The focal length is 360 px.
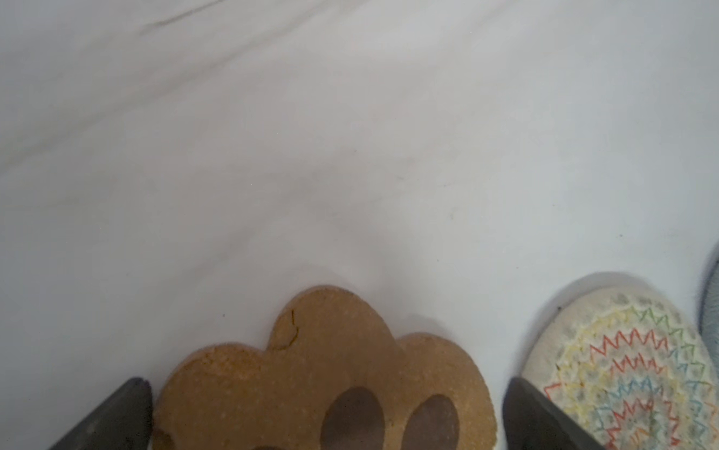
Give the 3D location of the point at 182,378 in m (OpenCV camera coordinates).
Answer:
(-0.049, 0.039, 0.098)

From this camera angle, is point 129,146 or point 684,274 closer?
point 129,146

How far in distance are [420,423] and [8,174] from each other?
134 millimetres

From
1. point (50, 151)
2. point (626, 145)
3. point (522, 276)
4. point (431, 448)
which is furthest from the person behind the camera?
point (626, 145)

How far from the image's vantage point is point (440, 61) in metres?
0.133

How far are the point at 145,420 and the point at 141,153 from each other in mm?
66

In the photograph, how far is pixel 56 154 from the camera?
0.295ft

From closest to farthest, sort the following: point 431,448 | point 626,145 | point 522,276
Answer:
point 431,448 < point 522,276 < point 626,145

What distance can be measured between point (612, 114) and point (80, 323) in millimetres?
207

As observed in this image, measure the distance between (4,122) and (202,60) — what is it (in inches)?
2.11

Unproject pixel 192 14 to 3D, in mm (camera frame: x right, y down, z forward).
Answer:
(-52, -60, 103)

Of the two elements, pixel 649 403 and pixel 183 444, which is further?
pixel 649 403

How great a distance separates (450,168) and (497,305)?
4.9cm

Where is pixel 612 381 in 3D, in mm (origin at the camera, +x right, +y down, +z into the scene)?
(94, 54, 150)

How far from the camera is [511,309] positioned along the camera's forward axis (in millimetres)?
141

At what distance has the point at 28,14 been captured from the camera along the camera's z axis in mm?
88

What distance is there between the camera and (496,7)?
0.144 m

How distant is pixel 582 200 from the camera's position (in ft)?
0.508

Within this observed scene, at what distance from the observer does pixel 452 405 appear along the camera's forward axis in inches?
4.91

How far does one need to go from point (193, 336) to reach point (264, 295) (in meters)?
0.022

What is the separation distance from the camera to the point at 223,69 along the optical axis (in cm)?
10.6

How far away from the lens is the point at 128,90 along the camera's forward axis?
9.6cm
